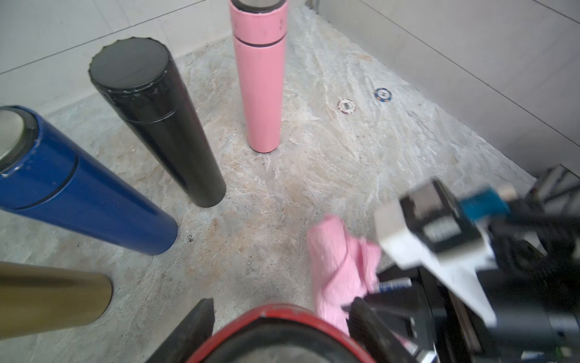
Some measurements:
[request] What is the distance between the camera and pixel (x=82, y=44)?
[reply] I'd say 39.3 centimetres.
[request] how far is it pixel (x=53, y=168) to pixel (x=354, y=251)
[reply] I'd say 24.5 centimetres.
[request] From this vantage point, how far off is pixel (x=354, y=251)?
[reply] I'd say 19.3 centimetres.
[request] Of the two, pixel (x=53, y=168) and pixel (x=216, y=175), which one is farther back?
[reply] The more distant is pixel (x=216, y=175).
